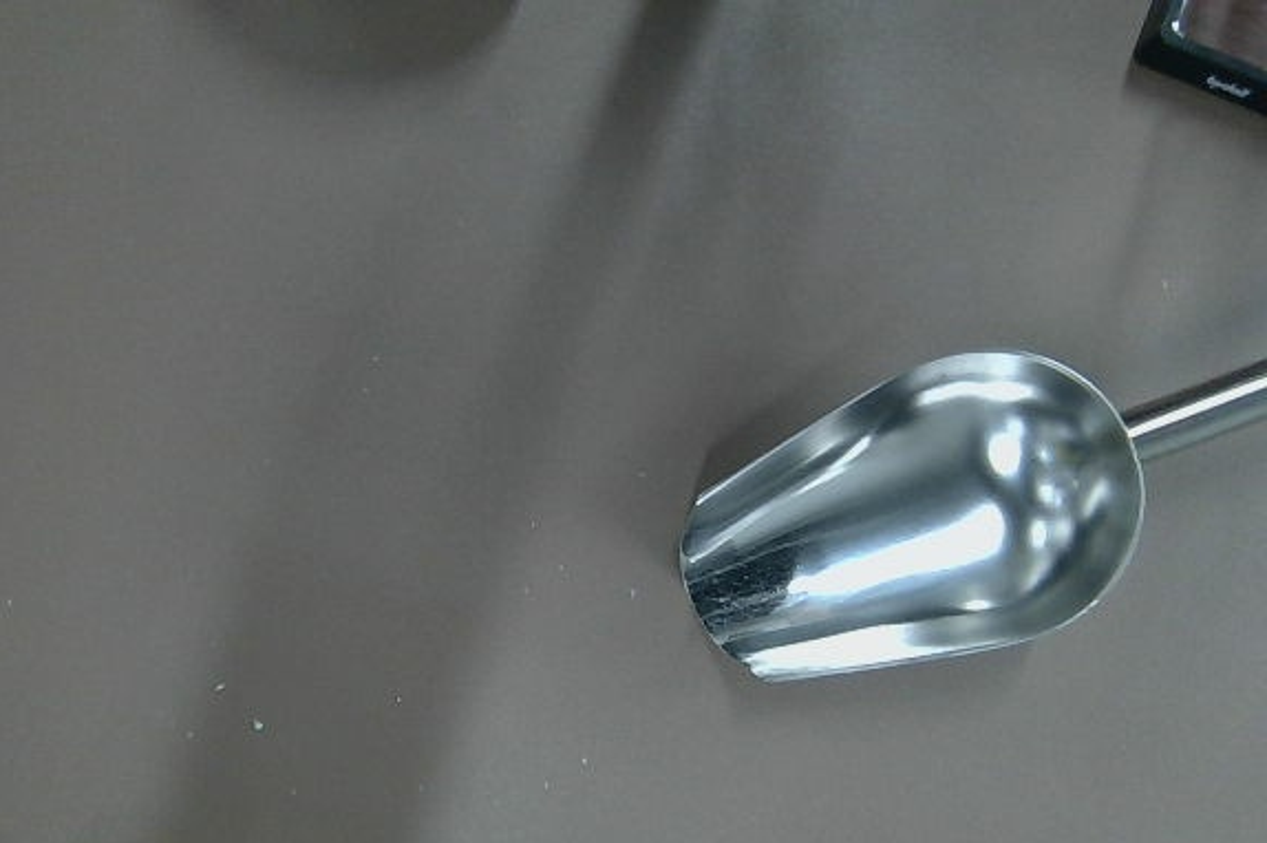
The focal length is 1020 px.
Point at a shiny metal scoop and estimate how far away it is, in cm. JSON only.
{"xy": [917, 517], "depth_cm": 35.0}
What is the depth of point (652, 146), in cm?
37.1
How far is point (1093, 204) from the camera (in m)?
0.370
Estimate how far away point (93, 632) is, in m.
0.367
